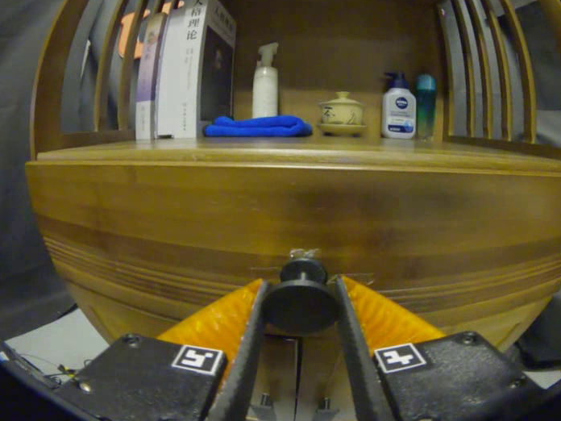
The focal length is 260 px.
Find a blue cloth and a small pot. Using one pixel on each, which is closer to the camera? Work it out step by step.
Blue cloth: at (283, 126), depth ≈ 33.4 cm
Small pot: at (340, 110), depth ≈ 39.1 cm
Compare the depths: 33.4 < 39.1
Answer: blue cloth
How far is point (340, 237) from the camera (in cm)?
13.6
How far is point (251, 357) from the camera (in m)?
0.069
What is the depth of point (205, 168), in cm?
13.1
